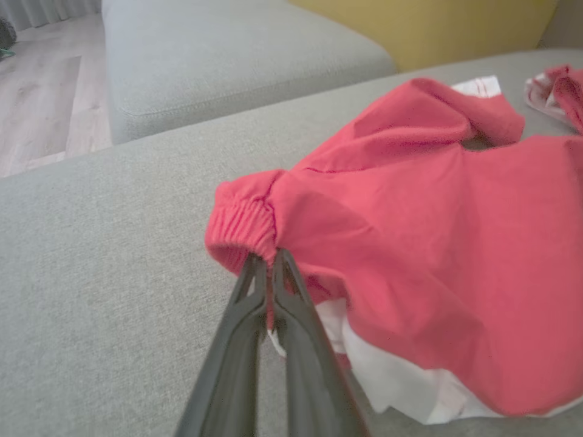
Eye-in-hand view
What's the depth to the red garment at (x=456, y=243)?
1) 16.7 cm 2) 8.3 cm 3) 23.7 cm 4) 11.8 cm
1
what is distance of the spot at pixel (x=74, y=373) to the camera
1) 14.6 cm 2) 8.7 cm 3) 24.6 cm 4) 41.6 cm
1
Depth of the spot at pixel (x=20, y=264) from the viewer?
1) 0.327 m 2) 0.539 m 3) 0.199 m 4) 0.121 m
3
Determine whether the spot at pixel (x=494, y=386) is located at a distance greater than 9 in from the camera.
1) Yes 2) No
2
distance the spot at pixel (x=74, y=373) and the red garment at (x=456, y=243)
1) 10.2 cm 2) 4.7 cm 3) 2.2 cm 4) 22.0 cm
4
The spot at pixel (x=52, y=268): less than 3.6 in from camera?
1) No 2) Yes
1
